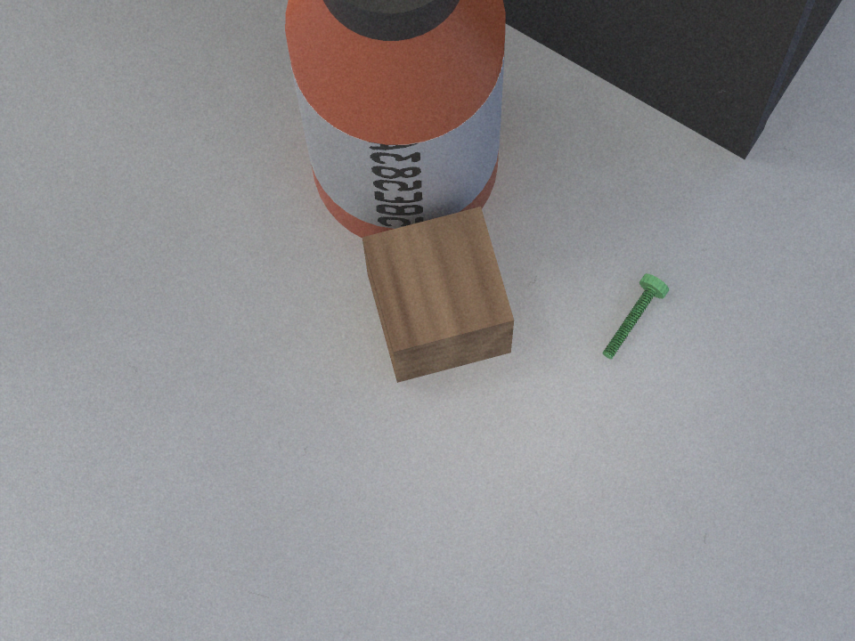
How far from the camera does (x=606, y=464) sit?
0.481m

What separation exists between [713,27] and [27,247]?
17.8 centimetres

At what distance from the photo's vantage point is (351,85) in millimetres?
411

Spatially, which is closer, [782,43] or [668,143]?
[782,43]

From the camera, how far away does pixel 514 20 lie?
1.667ft

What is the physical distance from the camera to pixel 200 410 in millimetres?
486

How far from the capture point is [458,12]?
0.403 meters

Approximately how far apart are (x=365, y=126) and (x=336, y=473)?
0.099 meters

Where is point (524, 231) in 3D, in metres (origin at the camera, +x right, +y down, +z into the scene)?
(0.024, -0.022, 0.498)

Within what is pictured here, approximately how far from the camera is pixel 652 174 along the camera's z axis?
1.645ft

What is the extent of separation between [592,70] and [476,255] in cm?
7.1

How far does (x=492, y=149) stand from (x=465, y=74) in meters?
0.056

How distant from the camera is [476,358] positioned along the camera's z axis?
1.593ft

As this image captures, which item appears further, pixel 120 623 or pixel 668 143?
pixel 668 143

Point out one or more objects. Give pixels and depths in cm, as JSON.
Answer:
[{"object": "bolt", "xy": [650, 292], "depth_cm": 48.8}]

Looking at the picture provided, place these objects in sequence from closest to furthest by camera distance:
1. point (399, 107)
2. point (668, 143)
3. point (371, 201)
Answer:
point (399, 107), point (371, 201), point (668, 143)

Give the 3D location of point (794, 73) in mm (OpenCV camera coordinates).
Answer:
(92, -62, 503)

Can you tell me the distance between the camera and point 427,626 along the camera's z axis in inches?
18.55
